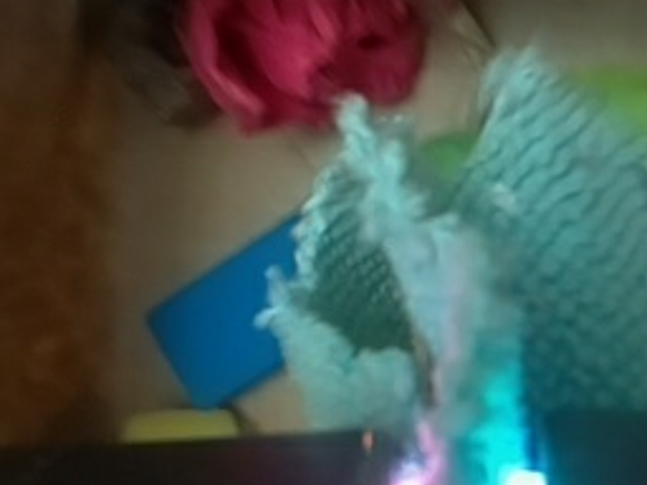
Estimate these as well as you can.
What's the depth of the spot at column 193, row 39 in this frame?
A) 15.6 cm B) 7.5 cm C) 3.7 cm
A)
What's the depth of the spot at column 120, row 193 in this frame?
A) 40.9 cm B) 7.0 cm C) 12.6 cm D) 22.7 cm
D)
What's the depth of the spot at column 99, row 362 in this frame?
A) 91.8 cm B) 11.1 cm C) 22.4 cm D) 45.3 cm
C)
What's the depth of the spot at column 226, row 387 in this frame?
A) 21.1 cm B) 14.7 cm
A)
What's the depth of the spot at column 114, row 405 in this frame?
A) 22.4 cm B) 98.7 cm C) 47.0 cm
A)
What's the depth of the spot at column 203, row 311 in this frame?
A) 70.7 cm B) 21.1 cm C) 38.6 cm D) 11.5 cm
B)
